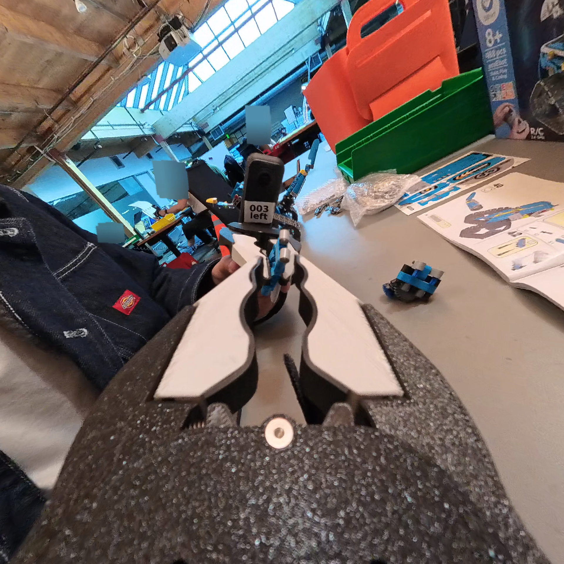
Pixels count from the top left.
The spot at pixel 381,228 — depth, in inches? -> ~15 inches
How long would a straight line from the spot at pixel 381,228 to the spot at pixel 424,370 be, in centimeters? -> ~36 centimeters
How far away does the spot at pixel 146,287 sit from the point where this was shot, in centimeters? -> ~39 centimeters
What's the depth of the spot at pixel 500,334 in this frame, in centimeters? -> ~18 centimeters
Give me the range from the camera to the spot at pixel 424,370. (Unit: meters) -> ~0.07 meters
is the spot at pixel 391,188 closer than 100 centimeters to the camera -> yes
